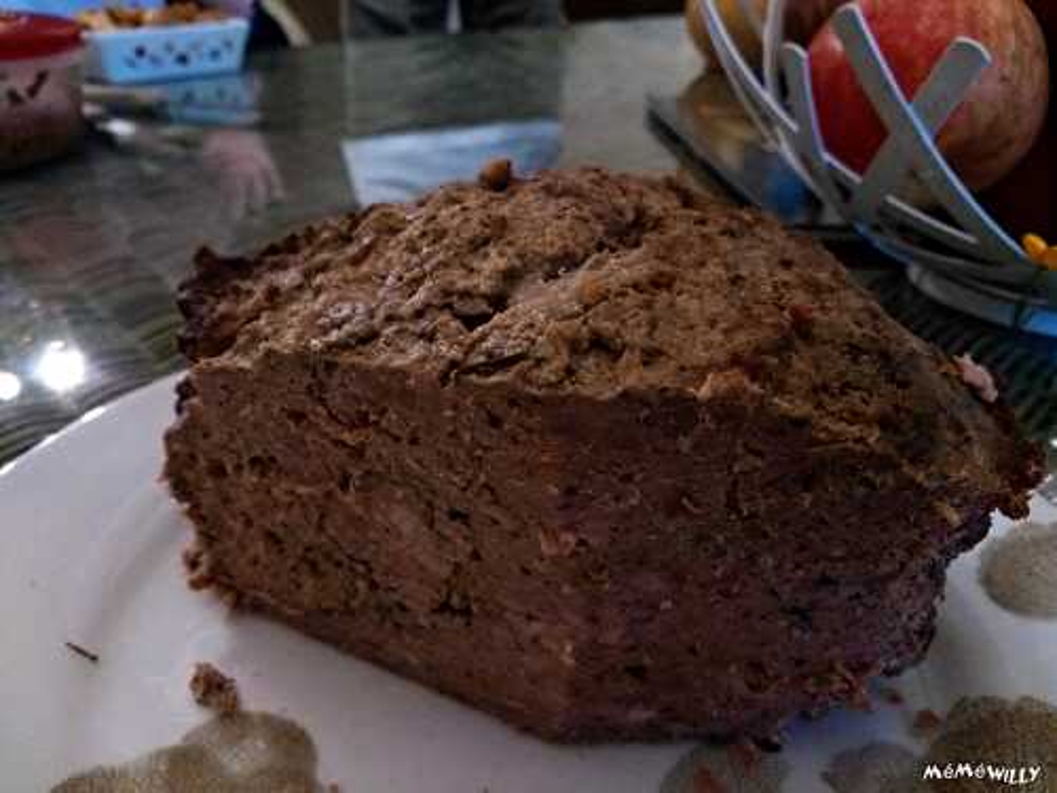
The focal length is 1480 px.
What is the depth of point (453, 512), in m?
0.728
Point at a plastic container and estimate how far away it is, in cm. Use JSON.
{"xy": [168, 51], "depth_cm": 130.1}
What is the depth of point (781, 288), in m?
0.726
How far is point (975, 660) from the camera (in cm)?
75.2
